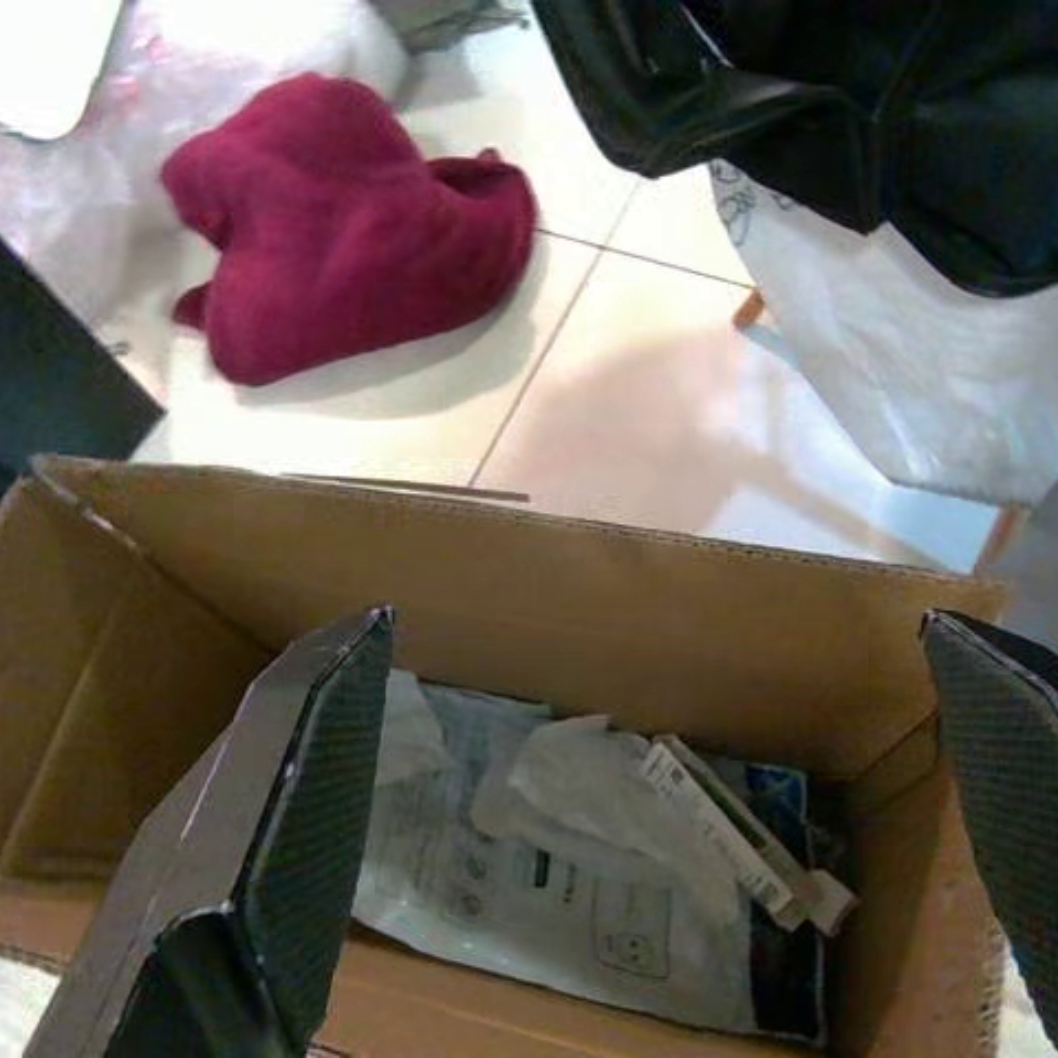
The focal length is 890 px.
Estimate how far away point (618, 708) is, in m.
0.583
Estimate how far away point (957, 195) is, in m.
0.402
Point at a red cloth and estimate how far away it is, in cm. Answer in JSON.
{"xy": [344, 221], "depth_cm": 85.9}
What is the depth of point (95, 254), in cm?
95.8
